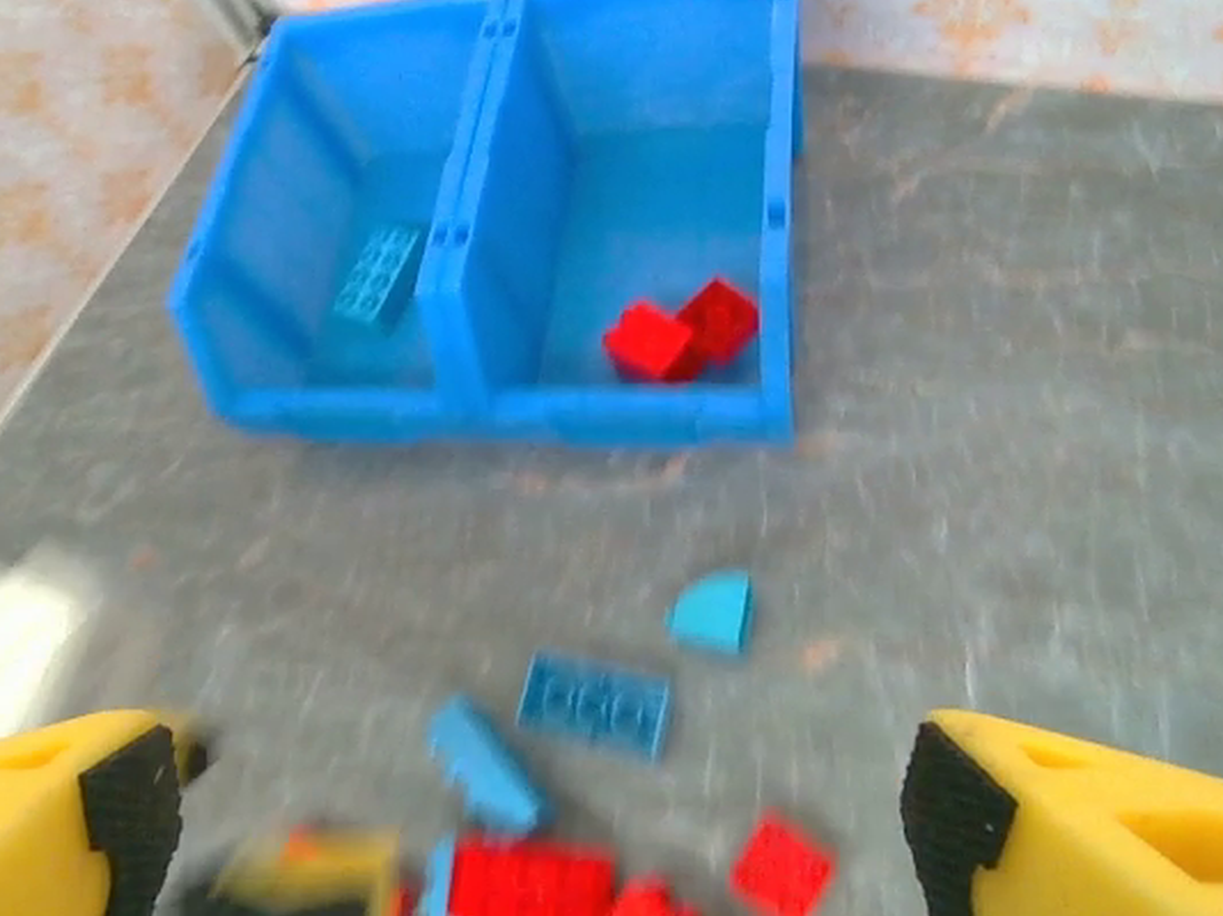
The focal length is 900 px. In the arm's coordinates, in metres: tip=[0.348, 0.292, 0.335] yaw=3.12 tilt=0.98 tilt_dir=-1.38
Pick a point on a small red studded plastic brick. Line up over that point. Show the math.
Small red studded plastic brick: at (781, 873)
Going straight down, the gripper lands at: (773, 857)
Gap right in the image ≈ 0.002 m
Gap up in the image ≈ -0.006 m
Image right, in the arm's axes = (cos(yaw), sin(yaw)) = (cos(3.12), sin(3.12)) = (-1.000, 0.022)
Image up, in the arm's axes = (-sin(yaw), cos(yaw)) = (-0.022, -1.000)
Move = gap right * image right + gap up * image up = 0.002 * (-1.000, 0.022) + (-0.006) * (-0.022, -1.000) = (-0.002, 0.006) m
New position = tip + move = (0.348, 0.292) + (-0.002, 0.006) = (0.346, 0.298) m
Distance to move = sqrt((-0.002)^2 + 0.006^2) = 0.006 m
Lined up before moving (within 0.02 m)? 0.006 < 0.02, so yes
